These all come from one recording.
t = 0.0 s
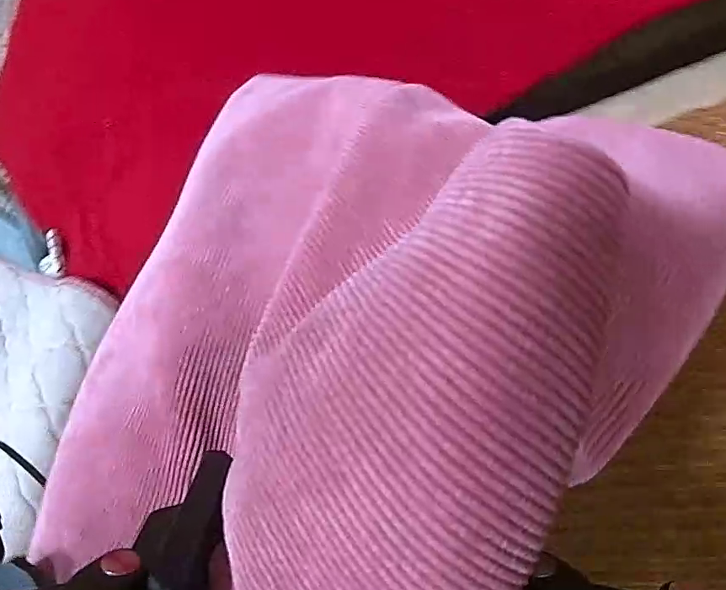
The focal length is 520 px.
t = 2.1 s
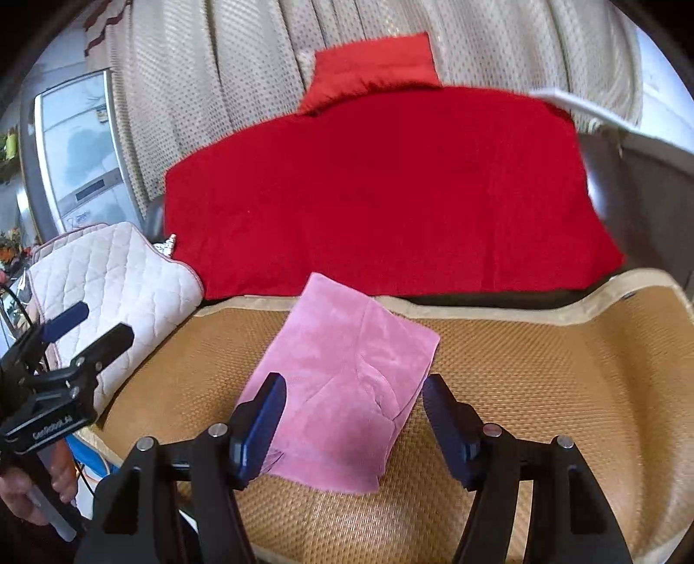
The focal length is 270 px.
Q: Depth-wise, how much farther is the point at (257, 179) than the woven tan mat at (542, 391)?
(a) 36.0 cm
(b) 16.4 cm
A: a
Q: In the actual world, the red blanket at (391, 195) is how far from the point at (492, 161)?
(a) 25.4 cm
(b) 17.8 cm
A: a
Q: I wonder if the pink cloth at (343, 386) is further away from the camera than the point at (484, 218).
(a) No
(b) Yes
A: a
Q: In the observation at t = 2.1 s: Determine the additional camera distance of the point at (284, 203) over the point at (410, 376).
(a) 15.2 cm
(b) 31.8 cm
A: b
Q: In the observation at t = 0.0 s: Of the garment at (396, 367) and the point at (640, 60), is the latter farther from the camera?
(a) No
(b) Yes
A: b
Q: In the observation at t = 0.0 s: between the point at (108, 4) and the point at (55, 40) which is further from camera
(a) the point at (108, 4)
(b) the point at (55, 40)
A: b
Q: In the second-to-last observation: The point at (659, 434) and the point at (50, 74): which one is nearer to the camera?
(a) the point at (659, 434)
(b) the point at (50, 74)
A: a
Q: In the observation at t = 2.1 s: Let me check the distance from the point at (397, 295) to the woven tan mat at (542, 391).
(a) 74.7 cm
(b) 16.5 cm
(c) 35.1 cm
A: c
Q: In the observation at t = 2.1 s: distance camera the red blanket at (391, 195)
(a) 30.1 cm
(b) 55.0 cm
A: b
